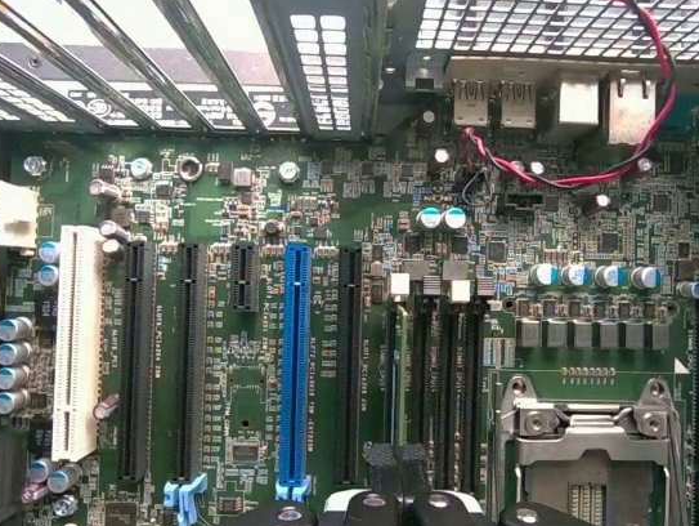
Can you tell how far the metal-framed processor socket at (585, 437) is from the camera?
=> Depth: 7.4 in.
Distance from the spot at pixel (448, 472) to the metal-framed processor socket at (585, 437)?
=> 2.1 in or so.
what is distance between the spot at pixel (531, 85) and the spot at pixel (200, 477)
=> They're about 7.6 in apart.
